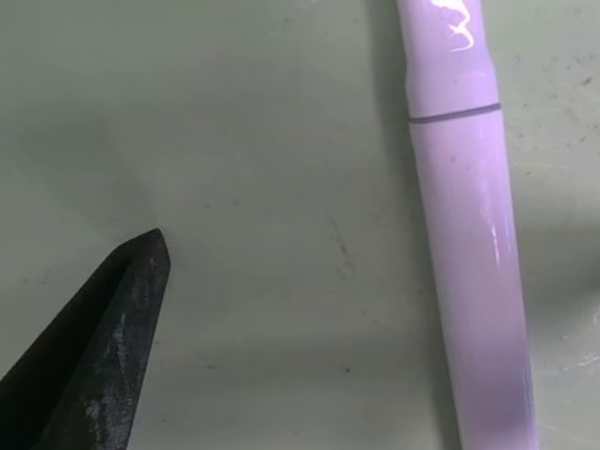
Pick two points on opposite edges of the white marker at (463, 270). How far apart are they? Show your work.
True size: about 1.5 cm
Endpoints: (434, 274), (518, 264)
Size in pixels = sqrt((518 - 434)^2 + (274 - 264)^2) = 85 px
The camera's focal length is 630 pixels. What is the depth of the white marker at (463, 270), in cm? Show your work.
Depth = focal length * true size / size in pixels = 630 * 1.5 / 85 = 11.1 cm
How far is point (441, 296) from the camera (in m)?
0.118
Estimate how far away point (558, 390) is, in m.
0.138
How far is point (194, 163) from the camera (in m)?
0.118
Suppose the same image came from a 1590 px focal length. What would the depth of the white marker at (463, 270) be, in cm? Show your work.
Depth = focal length * true size / size in pixels = 1590 * 1.5 / 85 = 28.1 cm
